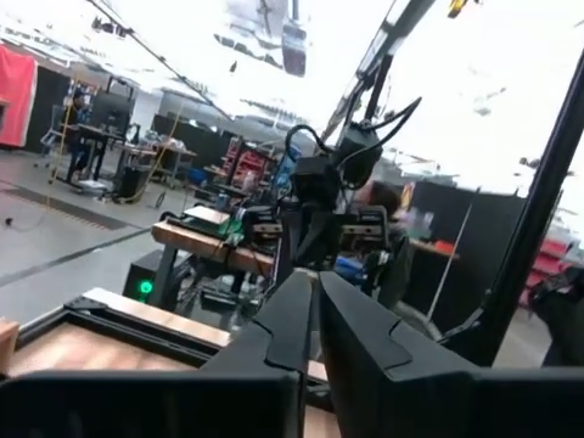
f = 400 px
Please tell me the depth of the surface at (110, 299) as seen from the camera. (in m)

Around 0.826 meters

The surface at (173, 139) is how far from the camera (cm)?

Around 560.4 centimeters

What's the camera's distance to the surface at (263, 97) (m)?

Around 5.340 meters

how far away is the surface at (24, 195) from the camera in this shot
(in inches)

Around 179.4 inches

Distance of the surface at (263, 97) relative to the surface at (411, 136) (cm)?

Around 202.1 centimeters

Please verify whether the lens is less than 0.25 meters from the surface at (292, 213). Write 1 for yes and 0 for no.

0

